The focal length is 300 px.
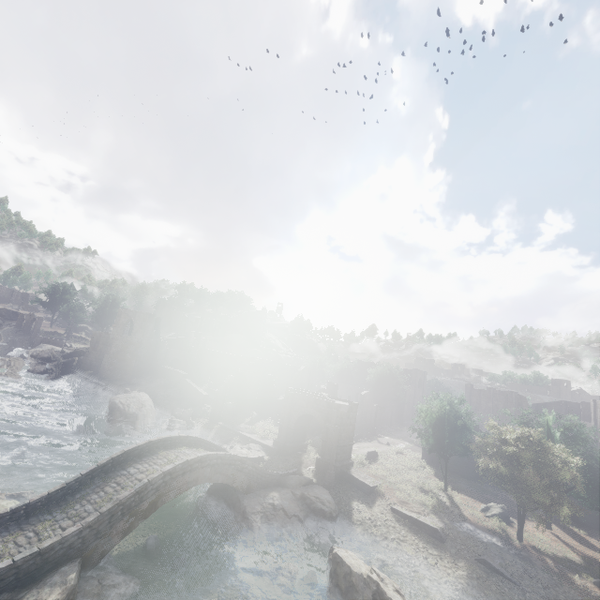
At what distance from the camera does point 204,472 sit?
58.0 feet

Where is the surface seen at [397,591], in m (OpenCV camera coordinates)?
(4.82, 14.46, 14.90)

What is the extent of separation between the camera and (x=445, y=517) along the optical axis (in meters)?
23.5

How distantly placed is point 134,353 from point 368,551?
43.3 metres

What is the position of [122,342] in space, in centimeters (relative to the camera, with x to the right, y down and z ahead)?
(-2933, 704, 4953)

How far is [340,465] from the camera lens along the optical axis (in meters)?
27.3

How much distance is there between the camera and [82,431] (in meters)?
30.2

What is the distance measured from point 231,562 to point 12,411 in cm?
3073

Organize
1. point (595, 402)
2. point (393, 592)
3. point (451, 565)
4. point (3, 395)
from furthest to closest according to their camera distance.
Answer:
point (595, 402)
point (3, 395)
point (451, 565)
point (393, 592)

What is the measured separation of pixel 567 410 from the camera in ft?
197

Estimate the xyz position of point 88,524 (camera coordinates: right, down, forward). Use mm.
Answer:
(-9095, 9660, 12906)

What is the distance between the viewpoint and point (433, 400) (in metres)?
29.7

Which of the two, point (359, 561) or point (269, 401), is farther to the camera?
point (269, 401)

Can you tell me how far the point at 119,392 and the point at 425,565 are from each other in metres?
42.1

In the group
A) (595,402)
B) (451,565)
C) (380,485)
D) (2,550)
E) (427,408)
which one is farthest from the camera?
(595,402)

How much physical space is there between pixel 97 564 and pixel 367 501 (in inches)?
732

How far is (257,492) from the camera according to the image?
2108 centimetres

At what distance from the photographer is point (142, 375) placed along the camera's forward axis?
160ft

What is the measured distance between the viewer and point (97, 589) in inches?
479

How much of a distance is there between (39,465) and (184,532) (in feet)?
42.6

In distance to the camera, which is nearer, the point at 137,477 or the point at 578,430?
the point at 137,477

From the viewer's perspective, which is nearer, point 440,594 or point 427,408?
point 440,594

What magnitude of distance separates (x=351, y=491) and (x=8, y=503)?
22.3m
